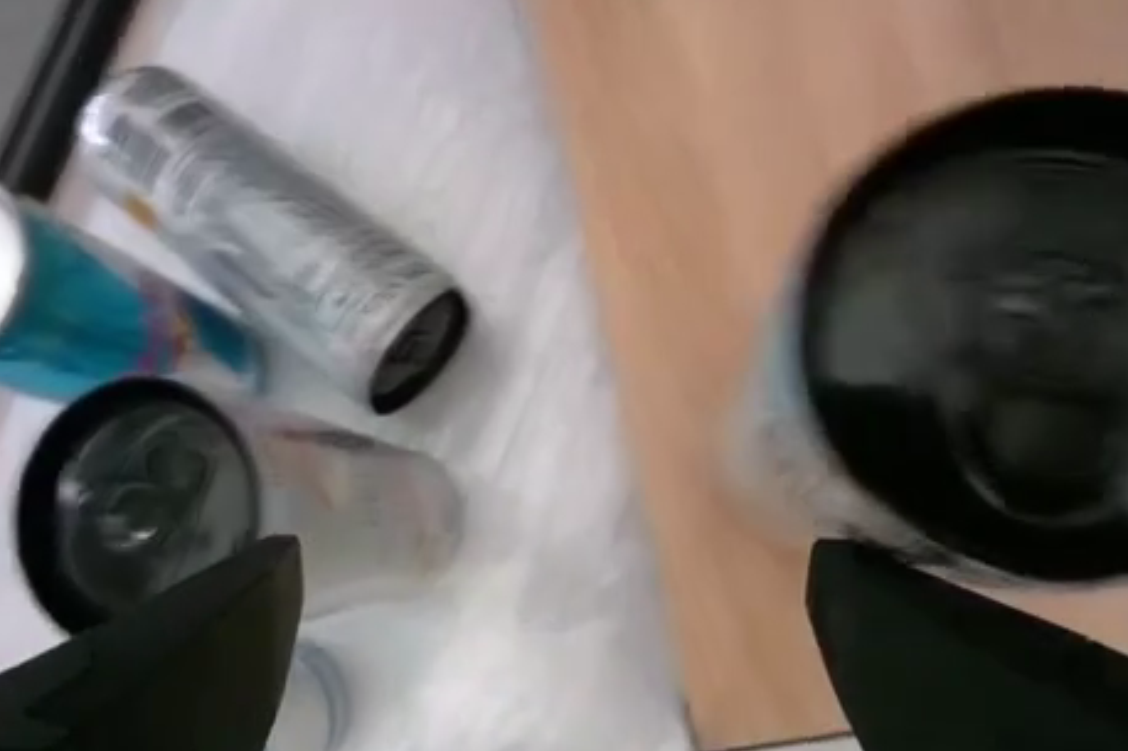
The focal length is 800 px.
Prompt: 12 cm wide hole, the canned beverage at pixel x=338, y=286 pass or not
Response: yes

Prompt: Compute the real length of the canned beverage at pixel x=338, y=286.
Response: roughly 16.0 cm

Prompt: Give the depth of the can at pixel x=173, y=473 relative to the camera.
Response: roughly 15.5 cm

